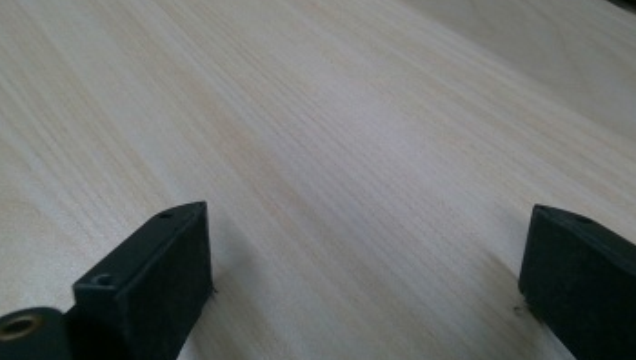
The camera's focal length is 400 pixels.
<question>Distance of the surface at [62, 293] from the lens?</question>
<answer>101mm from the camera.</answer>
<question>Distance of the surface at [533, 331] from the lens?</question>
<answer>93mm from the camera.</answer>
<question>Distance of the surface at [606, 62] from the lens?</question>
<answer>140mm from the camera.</answer>
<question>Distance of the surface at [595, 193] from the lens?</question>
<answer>113mm from the camera.</answer>
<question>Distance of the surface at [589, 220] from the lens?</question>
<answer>76mm from the camera.</answer>
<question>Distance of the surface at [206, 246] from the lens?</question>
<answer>85mm from the camera.</answer>
